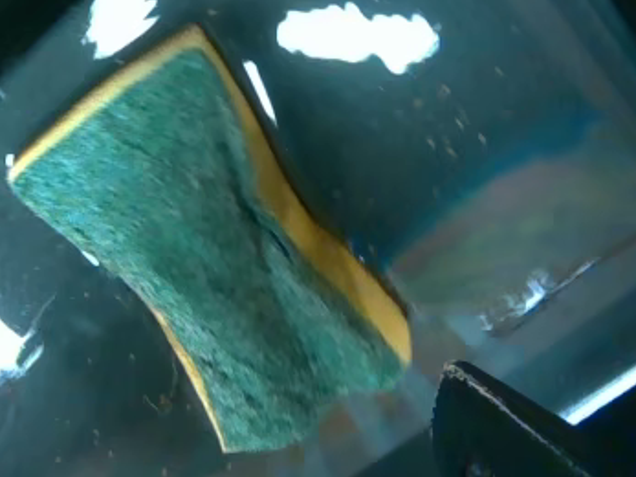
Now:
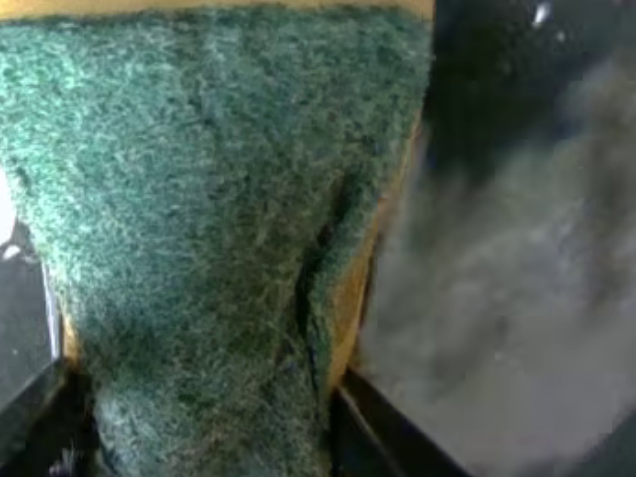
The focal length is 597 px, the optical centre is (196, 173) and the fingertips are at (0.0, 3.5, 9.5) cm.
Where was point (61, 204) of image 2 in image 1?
[103, 232]
